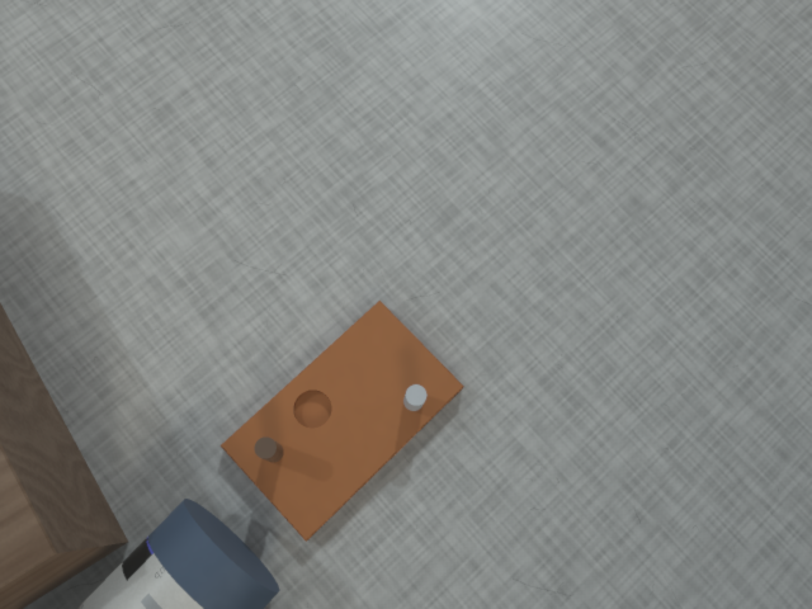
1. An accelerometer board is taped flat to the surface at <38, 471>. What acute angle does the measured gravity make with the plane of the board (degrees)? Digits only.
0
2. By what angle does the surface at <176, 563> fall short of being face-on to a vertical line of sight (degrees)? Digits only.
17
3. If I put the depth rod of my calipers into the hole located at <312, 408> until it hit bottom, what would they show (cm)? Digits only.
0.4
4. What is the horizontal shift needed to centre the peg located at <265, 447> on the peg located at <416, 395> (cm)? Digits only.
5.3
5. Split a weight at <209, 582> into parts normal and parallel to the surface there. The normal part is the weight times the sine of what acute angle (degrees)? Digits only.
77
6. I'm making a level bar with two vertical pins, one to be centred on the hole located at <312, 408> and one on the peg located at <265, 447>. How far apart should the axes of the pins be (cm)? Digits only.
2.0
